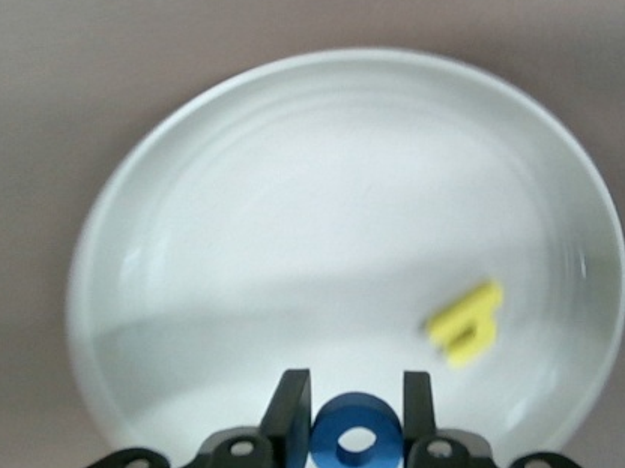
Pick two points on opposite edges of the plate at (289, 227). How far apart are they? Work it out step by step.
Physical size ≈ 19.5 cm
Edge pixels: (73, 260), (623, 255)
Apparent size = √((623 - 73)² + (260 - 255)²) = 550 px
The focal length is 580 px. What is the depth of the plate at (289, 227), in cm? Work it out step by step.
Distance from the camera = focal length · physical size / apparent size = 580 · 19.5 / 550 = 20.6 cm
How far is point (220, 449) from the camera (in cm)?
11.7
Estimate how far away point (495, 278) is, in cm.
23.2
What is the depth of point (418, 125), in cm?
20.6
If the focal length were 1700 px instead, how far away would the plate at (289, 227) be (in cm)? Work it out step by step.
Distance from the camera = focal length · physical size / apparent size = 1700 · 19.5 / 550 = 60.3 cm
